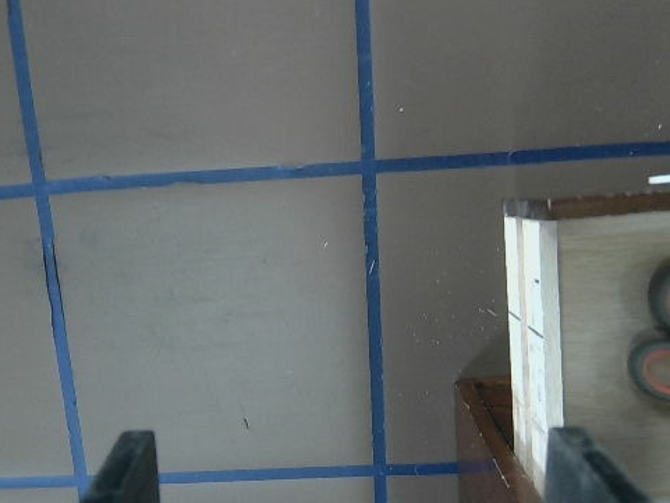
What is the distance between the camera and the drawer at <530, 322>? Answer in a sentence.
In this image, the depth of the drawer at <530, 322> is roughly 32.6 centimeters.
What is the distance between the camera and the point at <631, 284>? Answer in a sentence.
In this image, the depth of the point at <631, 284> is roughly 36.3 centimeters.
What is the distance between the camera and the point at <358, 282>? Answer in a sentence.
In this image, the depth of the point at <358, 282> is roughly 48.5 centimeters.
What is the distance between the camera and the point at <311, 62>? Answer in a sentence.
In this image, the depth of the point at <311, 62> is roughly 45.8 centimeters.
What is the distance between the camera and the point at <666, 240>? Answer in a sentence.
In this image, the depth of the point at <666, 240> is roughly 36.0 centimeters.
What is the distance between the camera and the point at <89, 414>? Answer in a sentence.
In this image, the depth of the point at <89, 414> is roughly 50.1 centimeters.
